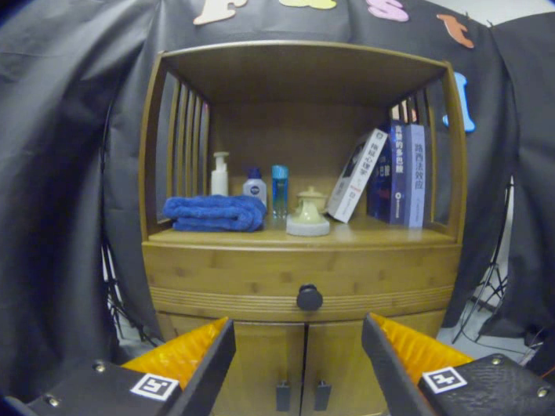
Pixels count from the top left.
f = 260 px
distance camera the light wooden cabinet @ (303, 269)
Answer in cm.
37.4 cm
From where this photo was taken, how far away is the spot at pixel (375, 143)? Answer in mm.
539 mm
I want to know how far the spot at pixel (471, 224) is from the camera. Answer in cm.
80.4 cm
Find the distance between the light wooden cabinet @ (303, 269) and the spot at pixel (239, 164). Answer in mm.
459 mm
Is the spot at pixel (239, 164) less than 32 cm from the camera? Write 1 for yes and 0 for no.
0
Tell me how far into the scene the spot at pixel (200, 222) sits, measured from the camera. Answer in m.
0.439 m
